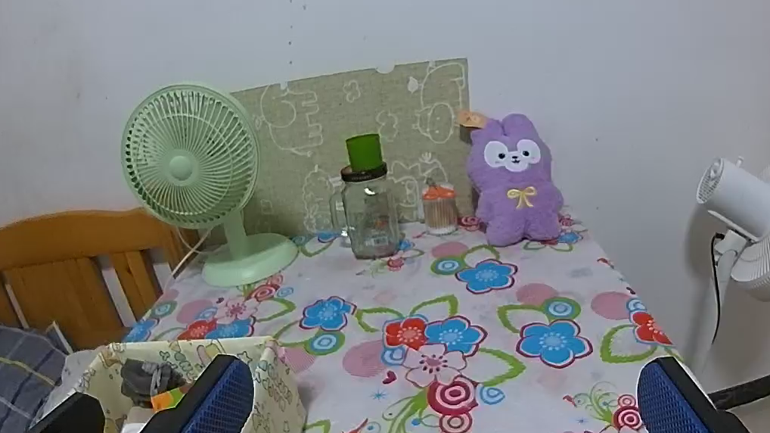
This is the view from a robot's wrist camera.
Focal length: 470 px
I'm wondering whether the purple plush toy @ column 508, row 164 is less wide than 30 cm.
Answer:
yes
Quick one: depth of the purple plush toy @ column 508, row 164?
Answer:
roughly 72.0 cm
